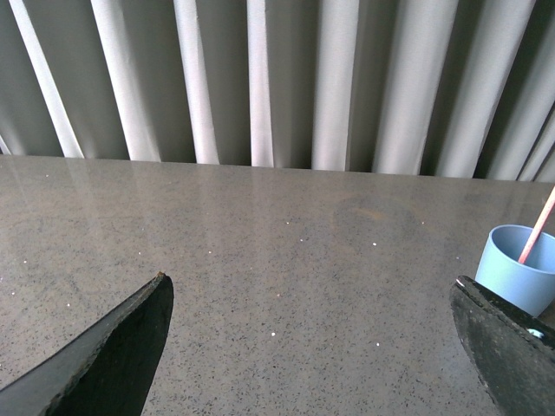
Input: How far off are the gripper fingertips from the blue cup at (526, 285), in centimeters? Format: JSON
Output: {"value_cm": 33.0}
